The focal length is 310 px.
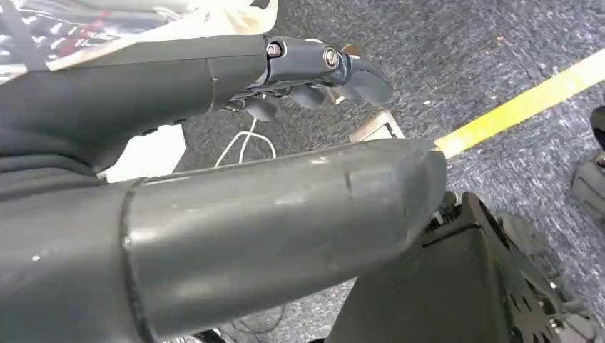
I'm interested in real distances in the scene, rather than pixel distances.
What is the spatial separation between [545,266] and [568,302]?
5.7 centimetres

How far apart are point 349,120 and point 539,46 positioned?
1.266 feet

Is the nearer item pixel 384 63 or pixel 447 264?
pixel 447 264

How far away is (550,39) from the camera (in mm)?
528

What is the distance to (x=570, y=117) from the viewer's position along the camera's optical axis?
0.503m

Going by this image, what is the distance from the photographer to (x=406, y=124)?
0.663 meters

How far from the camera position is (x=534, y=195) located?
520mm

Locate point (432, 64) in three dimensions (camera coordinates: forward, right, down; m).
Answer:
(0.641, 0.263, -0.229)

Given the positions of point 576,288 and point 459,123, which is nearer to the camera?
point 576,288

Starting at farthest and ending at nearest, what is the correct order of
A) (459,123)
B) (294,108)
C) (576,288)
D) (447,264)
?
(294,108) → (459,123) → (576,288) → (447,264)

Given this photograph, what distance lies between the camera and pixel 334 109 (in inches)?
30.48

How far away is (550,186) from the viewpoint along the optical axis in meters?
0.508

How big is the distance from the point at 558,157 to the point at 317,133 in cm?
49.5

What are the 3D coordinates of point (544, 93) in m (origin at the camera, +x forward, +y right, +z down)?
(0.526, 0.413, -0.139)

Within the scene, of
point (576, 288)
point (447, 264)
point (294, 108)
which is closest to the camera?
point (447, 264)

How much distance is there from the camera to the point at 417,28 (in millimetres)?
667

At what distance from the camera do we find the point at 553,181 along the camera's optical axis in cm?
50.7

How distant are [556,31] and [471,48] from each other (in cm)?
13.1

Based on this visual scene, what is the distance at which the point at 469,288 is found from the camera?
0.440 ft

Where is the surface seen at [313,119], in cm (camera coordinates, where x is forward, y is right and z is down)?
(80.7, 1.5, -14.1)

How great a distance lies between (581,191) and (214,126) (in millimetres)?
956

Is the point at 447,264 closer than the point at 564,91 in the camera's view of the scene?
Yes

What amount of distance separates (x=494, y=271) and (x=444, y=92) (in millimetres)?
563
